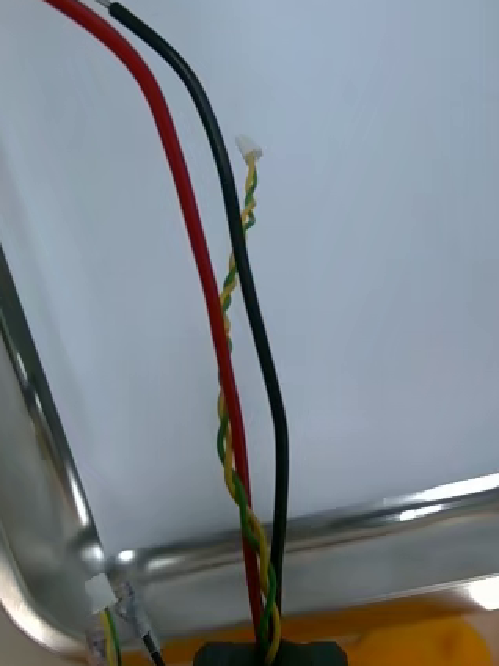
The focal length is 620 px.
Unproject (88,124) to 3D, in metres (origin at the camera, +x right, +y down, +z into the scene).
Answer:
(-0.047, -0.060, 0.184)

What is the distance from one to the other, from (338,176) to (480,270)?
0.170 ft

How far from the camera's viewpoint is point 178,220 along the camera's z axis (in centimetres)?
18.8

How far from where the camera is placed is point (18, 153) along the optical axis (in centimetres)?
18.7

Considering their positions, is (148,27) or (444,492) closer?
(148,27)

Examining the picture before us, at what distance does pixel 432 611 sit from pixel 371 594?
1.9 cm

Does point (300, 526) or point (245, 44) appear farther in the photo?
point (300, 526)

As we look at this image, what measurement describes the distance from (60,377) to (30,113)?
8.0 cm

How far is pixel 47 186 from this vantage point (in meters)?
0.19

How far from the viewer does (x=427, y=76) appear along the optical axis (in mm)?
175

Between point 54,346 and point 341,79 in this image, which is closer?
point 341,79

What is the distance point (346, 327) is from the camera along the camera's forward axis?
0.19 meters

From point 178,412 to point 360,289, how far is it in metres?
0.07

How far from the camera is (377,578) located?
18.7cm

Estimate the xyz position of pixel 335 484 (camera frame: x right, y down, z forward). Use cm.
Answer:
(2.9, 5.1, 20.5)

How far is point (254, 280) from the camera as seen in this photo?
0.19 meters

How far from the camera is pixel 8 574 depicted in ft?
0.61
